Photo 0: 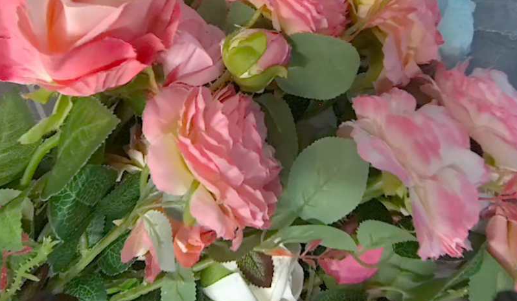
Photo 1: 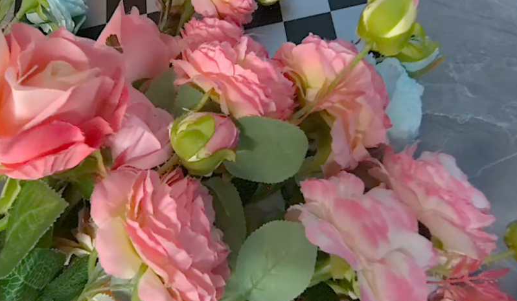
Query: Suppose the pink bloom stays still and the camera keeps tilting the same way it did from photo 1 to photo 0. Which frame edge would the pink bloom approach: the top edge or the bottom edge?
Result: the top edge
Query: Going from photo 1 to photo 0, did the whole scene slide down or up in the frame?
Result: up
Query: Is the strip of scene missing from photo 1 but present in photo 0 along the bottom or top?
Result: bottom
